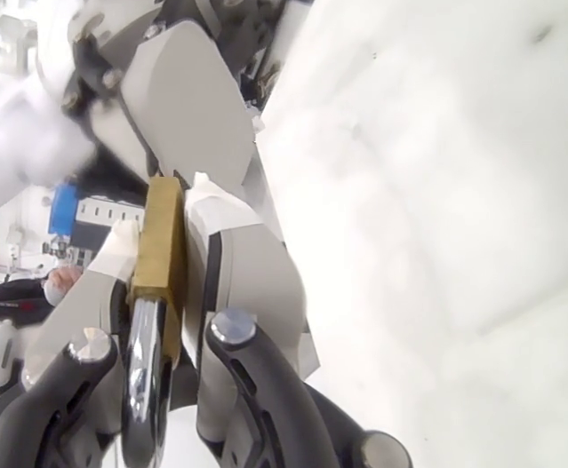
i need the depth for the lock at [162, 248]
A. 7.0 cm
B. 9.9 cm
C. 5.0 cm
B
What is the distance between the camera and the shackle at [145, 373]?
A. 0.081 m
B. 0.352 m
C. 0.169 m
A
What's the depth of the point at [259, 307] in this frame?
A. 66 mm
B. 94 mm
B
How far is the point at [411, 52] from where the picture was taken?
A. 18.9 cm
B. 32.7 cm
B
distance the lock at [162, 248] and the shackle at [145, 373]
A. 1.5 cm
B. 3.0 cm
B
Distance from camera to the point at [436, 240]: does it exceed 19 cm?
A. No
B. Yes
B
